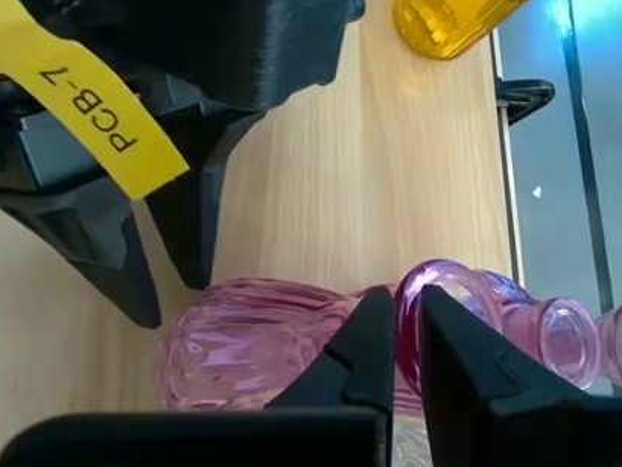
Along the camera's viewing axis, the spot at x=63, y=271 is 0.258 m out.
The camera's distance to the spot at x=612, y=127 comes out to 1.808 m.
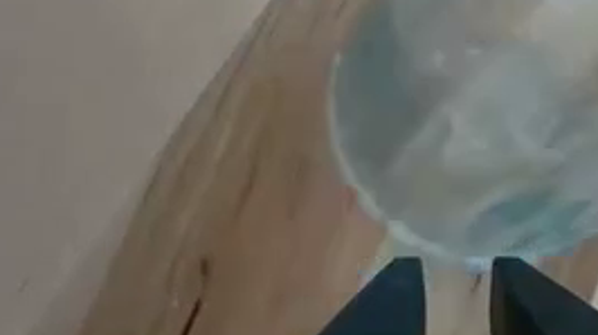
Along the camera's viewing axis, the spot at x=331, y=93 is 0.147 m out.
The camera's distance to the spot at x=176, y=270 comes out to 0.129 m.
